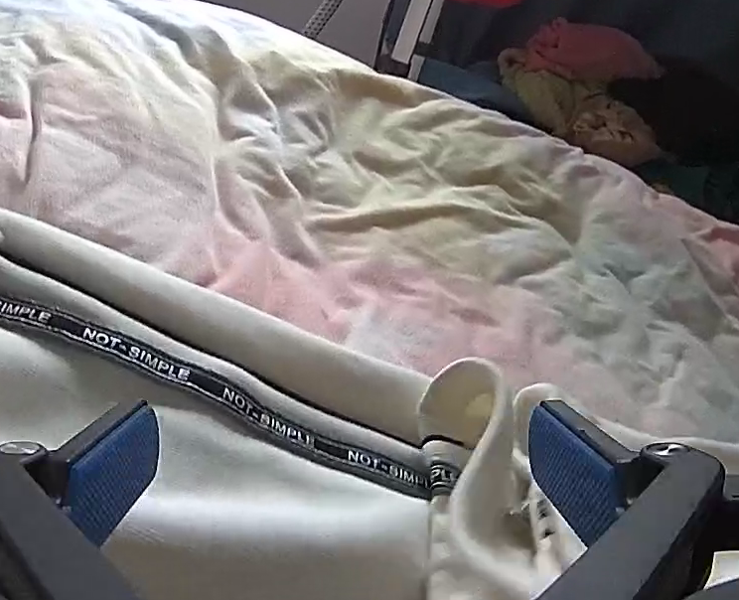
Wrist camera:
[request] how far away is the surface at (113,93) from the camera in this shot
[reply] 44.4 centimeters
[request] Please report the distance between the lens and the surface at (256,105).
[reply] 51.9 centimeters
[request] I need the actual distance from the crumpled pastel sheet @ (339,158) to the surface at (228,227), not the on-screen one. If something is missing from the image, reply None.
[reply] 14.3 centimeters
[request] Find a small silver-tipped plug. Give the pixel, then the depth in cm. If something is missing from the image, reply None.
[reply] None
